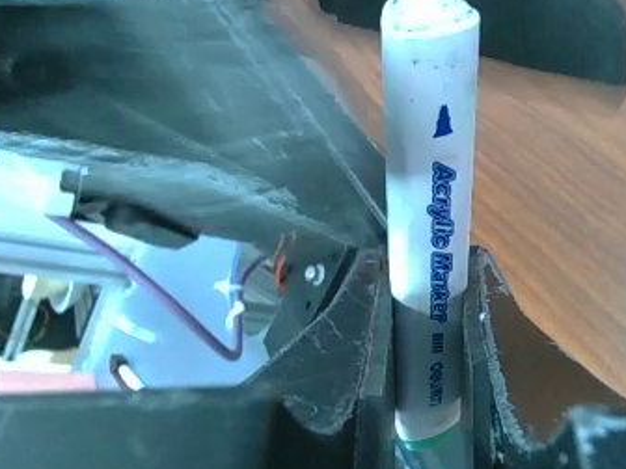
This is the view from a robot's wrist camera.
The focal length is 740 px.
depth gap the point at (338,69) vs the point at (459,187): 42.2 centimeters.
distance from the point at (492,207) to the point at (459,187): 26.3 centimeters.
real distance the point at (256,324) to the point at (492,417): 47.9 centimeters.
